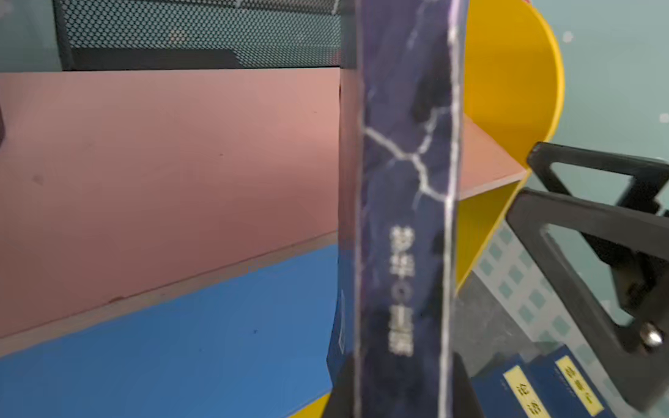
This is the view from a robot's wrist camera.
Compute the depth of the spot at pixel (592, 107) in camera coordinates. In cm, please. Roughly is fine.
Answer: 61
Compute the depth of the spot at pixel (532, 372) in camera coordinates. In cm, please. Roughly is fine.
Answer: 70
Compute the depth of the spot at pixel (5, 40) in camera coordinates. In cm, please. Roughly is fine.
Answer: 47
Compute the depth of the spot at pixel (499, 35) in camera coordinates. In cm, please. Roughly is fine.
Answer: 39
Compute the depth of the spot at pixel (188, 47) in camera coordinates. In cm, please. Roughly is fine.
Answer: 53
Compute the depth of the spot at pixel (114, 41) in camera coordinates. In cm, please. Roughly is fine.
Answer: 48
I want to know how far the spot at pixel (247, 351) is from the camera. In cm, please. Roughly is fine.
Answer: 51
